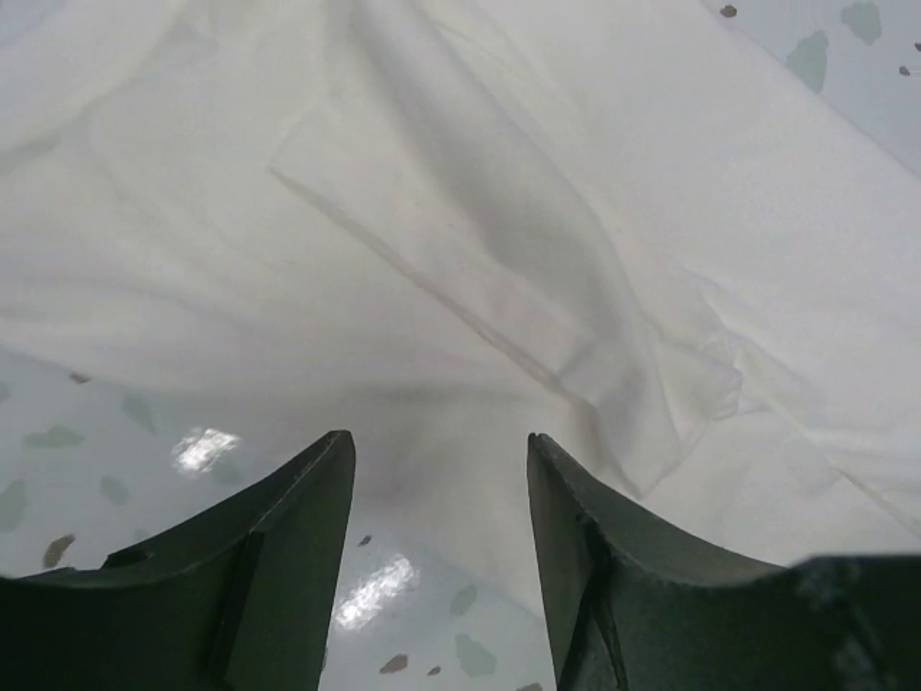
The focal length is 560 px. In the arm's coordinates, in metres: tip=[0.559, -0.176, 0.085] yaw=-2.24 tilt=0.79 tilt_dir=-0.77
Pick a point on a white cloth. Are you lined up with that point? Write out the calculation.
White cloth: at (407, 222)
Going straight down, the gripper lands at: (428, 406)
Gap right in the image ≈ -0.007 m
Gap up in the image ≈ 0.067 m
Image right, in the arm's axes = (cos(yaw), sin(yaw)) = (cos(-2.24), sin(-2.24)) = (-0.620, -0.784)
Image up, in the arm's axes = (-sin(yaw), cos(yaw)) = (0.784, -0.620)
Move = gap right × image right + gap up × image up = -0.007 × (-0.620, -0.784) + 0.067 × (0.784, -0.620) = (0.057, -0.036) m
Target = tip + move = (0.559, -0.176) + (0.057, -0.036) = (0.616, -0.212) m
Length of the move = √(0.057² + (-0.036)²) = 0.067 m
Lined up (within 0.02 m)? 0.067 ≥ 0.02, so no
